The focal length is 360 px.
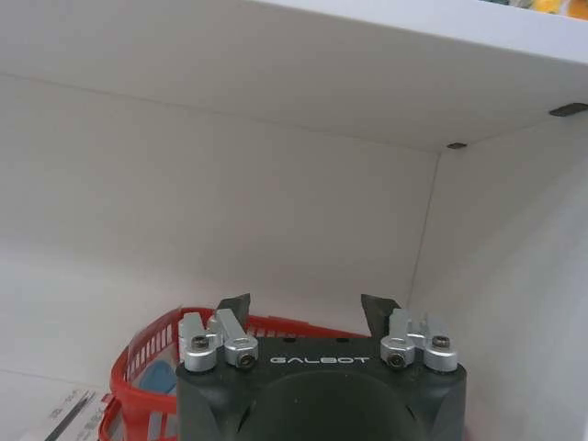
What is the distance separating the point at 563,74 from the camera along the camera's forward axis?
0.541ft

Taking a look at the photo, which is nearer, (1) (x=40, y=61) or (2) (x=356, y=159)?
(1) (x=40, y=61)

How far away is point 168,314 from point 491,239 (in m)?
0.293

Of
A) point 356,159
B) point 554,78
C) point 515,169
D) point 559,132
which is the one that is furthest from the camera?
point 356,159

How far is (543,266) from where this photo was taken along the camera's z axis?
20.8cm

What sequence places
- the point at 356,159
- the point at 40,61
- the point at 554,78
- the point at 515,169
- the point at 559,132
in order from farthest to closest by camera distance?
the point at 356,159 > the point at 40,61 > the point at 515,169 > the point at 559,132 > the point at 554,78

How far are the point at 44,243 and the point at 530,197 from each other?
46.1 cm

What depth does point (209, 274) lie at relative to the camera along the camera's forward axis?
1.307ft

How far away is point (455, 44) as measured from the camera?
15.6cm

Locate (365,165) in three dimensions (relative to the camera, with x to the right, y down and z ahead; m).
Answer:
(0.082, -0.062, 0.391)

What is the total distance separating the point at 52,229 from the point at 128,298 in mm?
113

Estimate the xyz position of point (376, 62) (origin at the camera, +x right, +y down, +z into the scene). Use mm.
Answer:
(46, -85, 188)

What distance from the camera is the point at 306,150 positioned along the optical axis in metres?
0.389

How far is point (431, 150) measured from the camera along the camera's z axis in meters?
0.380

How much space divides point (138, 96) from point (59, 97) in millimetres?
94

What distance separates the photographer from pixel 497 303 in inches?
9.66

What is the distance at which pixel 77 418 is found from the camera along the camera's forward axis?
318mm

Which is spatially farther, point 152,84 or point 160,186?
point 160,186

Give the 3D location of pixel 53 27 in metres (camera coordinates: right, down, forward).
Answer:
(-0.145, -0.121, 0.219)

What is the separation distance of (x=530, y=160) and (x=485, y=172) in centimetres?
5.4

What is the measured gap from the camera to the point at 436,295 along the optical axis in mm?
338

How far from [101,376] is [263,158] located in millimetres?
307

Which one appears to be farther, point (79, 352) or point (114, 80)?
point (79, 352)
